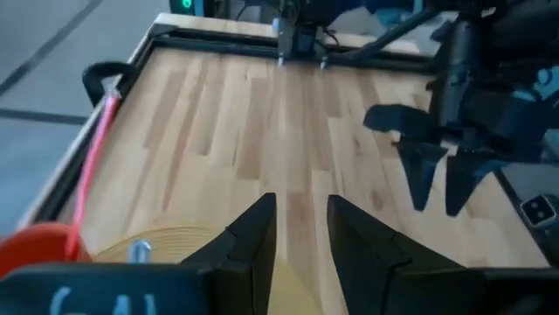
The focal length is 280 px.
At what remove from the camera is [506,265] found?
42.0cm

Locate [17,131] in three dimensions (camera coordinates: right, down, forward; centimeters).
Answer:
(-159.1, -17.4, 168.4)

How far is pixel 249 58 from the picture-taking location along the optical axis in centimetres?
71.9

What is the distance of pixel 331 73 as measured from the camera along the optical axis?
71.4 cm

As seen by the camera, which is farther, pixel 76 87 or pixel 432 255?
pixel 76 87

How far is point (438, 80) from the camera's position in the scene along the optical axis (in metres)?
0.30

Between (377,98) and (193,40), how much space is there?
484mm

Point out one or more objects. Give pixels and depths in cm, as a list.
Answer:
- cup [35, 249]: 28.3 cm

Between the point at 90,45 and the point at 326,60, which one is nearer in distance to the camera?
the point at 326,60

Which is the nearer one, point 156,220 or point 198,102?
point 156,220

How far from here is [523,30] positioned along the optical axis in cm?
23.5

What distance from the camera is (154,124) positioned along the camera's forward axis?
0.53 m

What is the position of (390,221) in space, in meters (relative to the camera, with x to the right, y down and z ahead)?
(0.174, 0.097, 0.449)

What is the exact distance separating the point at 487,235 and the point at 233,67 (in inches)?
24.11

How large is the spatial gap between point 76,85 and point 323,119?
215.8 cm

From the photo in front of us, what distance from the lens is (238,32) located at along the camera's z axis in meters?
0.78

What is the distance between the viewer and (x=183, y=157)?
1.603 feet

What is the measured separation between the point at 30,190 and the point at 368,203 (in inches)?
68.52
